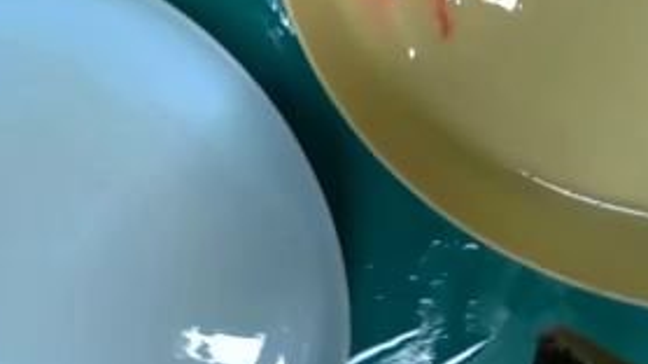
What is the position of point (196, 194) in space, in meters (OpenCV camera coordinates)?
(-0.036, 0.003, 0.209)

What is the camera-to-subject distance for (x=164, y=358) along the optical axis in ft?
0.74

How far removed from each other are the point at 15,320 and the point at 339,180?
0.11m

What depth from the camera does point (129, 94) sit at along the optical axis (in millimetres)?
204

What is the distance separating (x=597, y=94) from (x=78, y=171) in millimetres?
139

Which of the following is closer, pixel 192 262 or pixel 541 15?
pixel 541 15

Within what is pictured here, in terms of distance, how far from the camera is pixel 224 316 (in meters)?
0.22

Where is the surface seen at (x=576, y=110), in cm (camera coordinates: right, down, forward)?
(5.9, -1.7, 18.8)

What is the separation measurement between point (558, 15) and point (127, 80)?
0.364ft

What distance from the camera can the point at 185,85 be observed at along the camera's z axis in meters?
0.20

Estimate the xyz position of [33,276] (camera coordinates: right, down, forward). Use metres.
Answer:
(-0.089, 0.029, 0.226)

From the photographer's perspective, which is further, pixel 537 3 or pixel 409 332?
pixel 409 332

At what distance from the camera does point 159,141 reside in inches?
8.13

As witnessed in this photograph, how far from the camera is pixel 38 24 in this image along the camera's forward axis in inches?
7.89

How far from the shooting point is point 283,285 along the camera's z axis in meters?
0.21

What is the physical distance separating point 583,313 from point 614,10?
7.6cm

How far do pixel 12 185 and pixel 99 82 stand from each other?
4.4cm

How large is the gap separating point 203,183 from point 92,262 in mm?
45

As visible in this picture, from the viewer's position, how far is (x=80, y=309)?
22.7 cm

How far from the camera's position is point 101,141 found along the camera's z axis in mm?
209

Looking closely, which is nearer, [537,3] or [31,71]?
[537,3]
